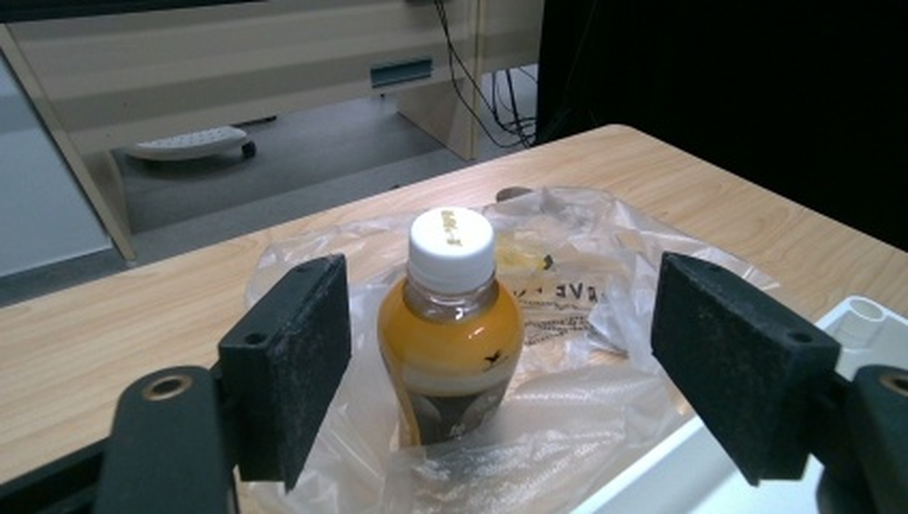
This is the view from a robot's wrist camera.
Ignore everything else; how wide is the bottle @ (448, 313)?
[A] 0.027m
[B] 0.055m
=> B
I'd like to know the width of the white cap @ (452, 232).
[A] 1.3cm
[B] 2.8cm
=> B
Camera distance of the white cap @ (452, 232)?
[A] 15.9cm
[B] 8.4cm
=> A
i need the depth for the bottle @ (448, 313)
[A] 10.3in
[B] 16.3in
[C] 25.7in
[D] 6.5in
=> D
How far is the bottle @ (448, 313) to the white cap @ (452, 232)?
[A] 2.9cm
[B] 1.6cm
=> A
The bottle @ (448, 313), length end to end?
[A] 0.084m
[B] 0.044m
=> A
